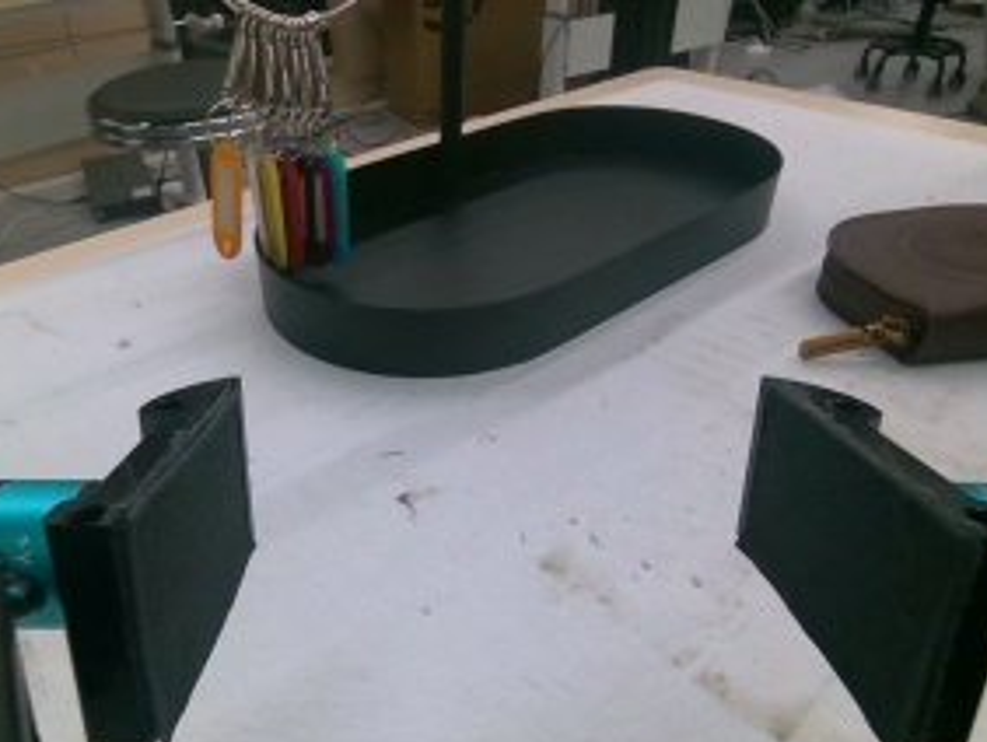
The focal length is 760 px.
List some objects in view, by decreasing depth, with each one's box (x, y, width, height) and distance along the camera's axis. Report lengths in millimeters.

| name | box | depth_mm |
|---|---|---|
| office chair | [854, 0, 112, 98] | 2710 |
| cardboard box | [382, 0, 160, 126] | 2385 |
| black round stool | [88, 56, 140, 147] | 1035 |
| black oval tray | [259, 108, 521, 270] | 382 |
| colorful key tag | [322, 147, 28, 115] | 339 |
| colorful key tag | [301, 154, 35, 112] | 333 |
| colorful key tag | [276, 154, 32, 116] | 330 |
| colorful key tag | [259, 158, 31, 112] | 326 |
| colorful key tag | [210, 140, 35, 119] | 326 |

